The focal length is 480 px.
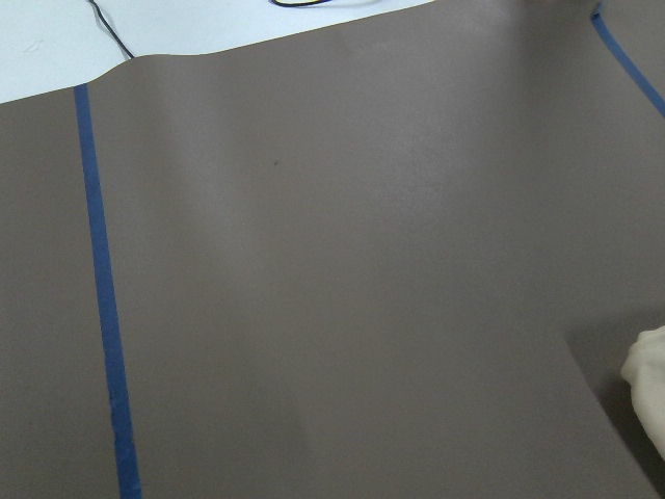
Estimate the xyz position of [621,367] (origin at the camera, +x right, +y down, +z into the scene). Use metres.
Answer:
(0.158, 0.063, 0.263)

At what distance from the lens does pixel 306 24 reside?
1.780ft

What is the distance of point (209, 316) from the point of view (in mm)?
279

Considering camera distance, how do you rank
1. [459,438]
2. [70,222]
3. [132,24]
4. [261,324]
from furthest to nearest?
[132,24], [70,222], [261,324], [459,438]

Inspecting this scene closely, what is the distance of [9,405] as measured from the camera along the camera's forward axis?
0.845ft

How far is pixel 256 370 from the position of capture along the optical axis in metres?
0.265

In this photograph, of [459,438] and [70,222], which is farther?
[70,222]

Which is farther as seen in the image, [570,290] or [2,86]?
[2,86]

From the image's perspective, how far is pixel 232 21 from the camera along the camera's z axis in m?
0.546

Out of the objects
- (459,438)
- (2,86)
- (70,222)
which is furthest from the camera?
(2,86)

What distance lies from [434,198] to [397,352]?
0.106m

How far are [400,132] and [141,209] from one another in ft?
0.596

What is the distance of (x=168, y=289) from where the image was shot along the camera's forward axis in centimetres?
28.7

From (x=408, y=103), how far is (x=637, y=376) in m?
0.225

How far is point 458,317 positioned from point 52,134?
30.3 centimetres

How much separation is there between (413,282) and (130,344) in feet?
0.545

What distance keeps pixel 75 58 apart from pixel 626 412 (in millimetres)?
585

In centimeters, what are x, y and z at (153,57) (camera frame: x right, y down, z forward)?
(-13.8, -14.9, 37.0)

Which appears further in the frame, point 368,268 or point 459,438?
point 368,268

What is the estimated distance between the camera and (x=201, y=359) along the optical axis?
10.55 inches

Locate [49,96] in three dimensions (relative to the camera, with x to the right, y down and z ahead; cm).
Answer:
(-21.0, -11.6, 35.7)

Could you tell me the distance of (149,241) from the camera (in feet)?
0.990

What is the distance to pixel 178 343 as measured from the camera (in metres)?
0.272
